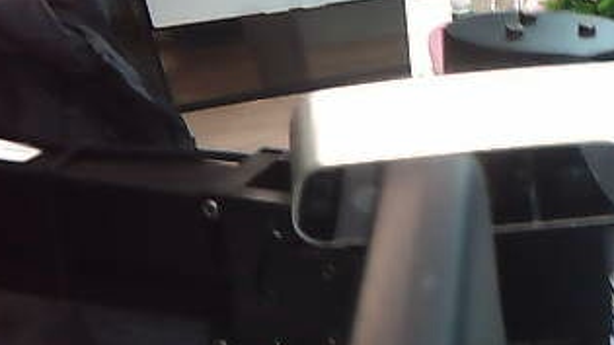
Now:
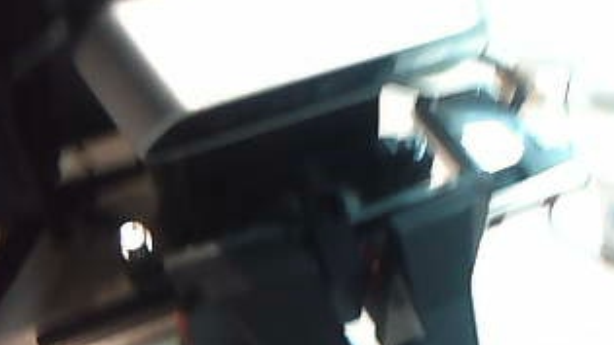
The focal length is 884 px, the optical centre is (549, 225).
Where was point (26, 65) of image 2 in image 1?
moved
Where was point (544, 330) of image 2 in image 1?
out of view
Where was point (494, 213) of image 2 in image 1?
out of view
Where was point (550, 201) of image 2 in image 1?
out of view
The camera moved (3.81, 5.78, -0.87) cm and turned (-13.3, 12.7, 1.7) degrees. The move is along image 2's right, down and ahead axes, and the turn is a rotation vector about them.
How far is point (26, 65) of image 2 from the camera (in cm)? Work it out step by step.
In image 1: it moved, so can't triangulate
Estimated depth ~ 26.6 cm
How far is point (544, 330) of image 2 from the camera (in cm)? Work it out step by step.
In image 1: out of view, so can't triangulate
Estimated depth ~ 64.1 cm
